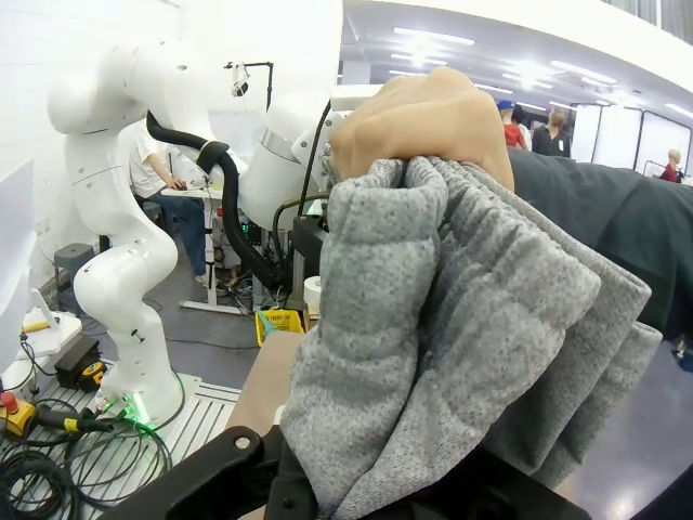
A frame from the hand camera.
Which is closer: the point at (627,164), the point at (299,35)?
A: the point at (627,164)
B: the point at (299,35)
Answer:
B
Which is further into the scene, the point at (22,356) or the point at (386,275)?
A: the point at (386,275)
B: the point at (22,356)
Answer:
B
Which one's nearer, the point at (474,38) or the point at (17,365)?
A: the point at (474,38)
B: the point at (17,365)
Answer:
B
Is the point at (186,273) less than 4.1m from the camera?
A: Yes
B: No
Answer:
A
